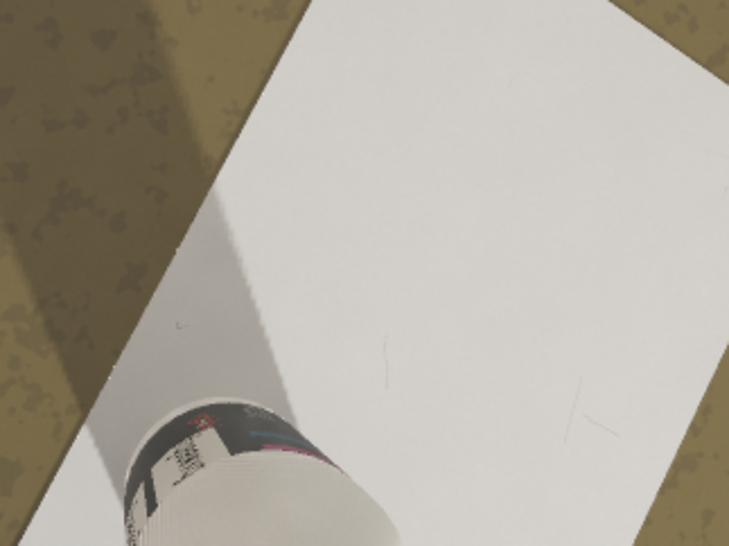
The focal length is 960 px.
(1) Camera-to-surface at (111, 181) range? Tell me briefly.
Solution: Around 32.2 centimetres.
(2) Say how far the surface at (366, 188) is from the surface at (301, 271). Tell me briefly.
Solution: Approximately 3.8 centimetres.
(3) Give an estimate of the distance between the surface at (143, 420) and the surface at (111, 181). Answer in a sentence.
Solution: My estimate is 8.0 centimetres.
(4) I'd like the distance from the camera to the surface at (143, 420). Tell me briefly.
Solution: About 32.3 centimetres from the camera.
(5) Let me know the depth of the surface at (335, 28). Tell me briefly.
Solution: About 33.9 centimetres from the camera.
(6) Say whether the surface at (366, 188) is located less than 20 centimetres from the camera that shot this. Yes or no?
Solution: no
